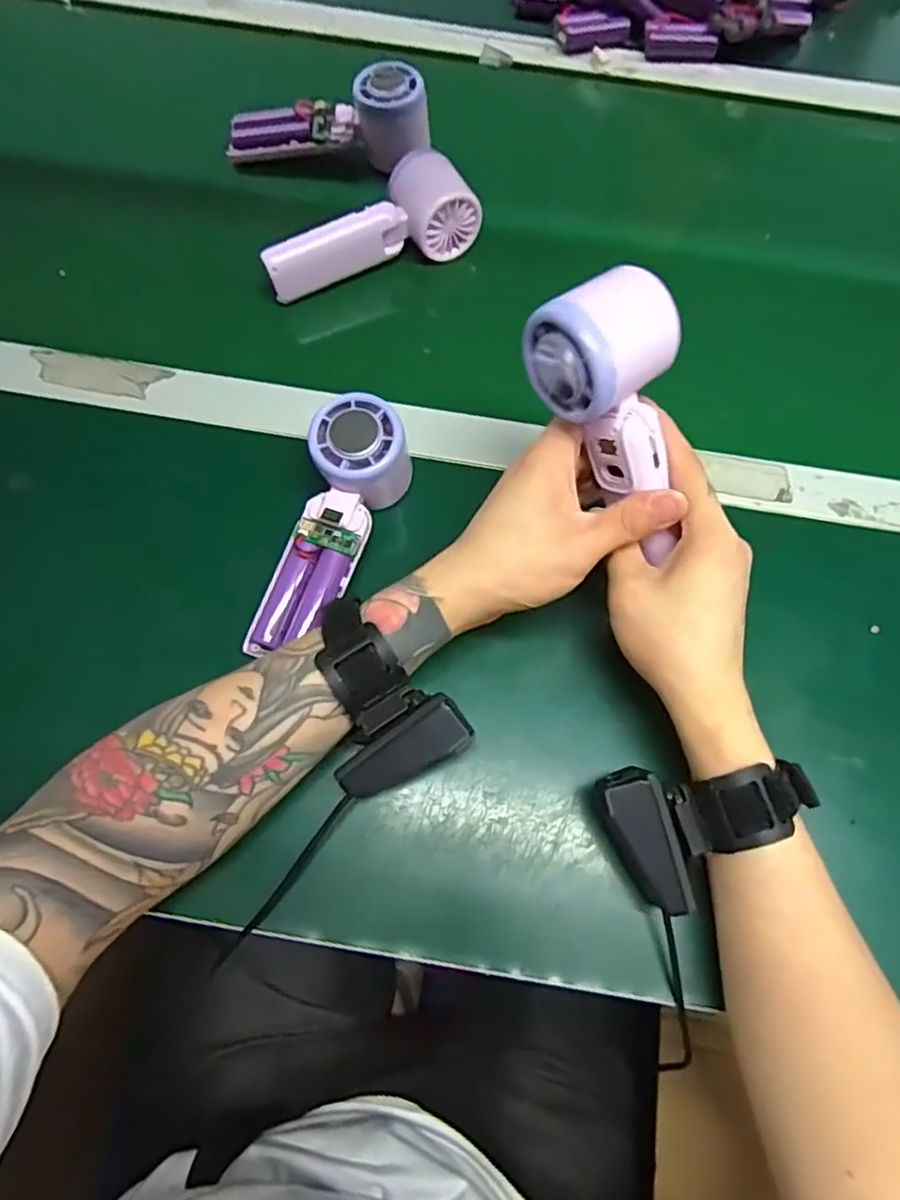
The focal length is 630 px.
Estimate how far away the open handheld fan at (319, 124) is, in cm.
51.7
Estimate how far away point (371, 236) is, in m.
0.450
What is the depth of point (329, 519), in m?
0.370
